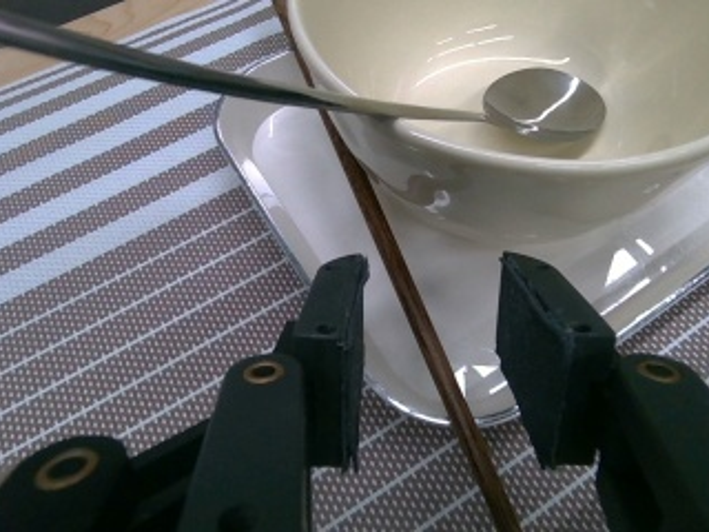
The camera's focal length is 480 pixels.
Given 0.3 meters, is the point at (213, 38) nearer the camera than that? (Y/N) -> Y.
From where the camera stands, is the chopstick at (402, 275) or the cream bowl at (581, 145) closer? -> The chopstick.
How far does the striped mat at (80, 253) sit from the square white plate at (280, 167)? -> Approx. 0.075 meters.
Can you tell me whether the square white plate at (280, 167) or the point at (29, 109) is closer to the camera? -> The square white plate at (280, 167).
